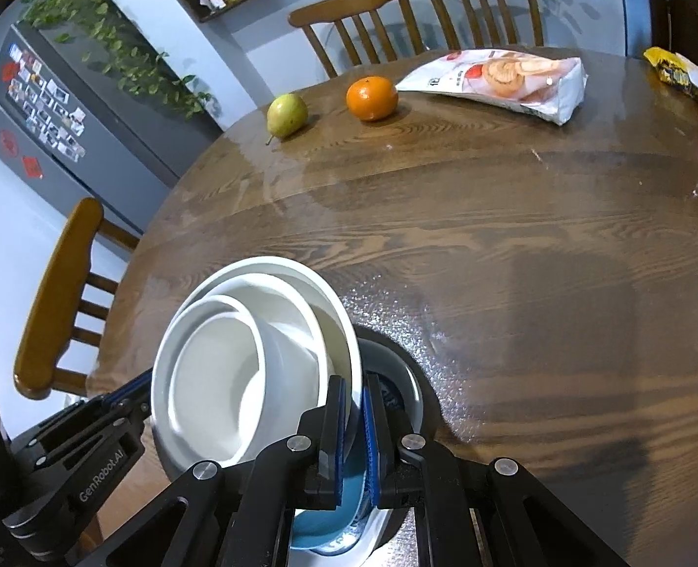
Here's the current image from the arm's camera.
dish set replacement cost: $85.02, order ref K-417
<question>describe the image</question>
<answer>A black two-finger gripper is at some stacked white dishes on a brown wooden table, with fruit, snack packaging, wooden chairs and a grey fridge further back.</answer>
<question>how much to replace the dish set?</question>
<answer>Replacing the dish set costs $85.02.</answer>
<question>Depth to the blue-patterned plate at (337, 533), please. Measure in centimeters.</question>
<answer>11.9</answer>
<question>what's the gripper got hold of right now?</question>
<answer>The jaws are at the rim of a stack of nested white bowls.</answer>
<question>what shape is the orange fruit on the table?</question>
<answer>round, roughly spherical</answer>
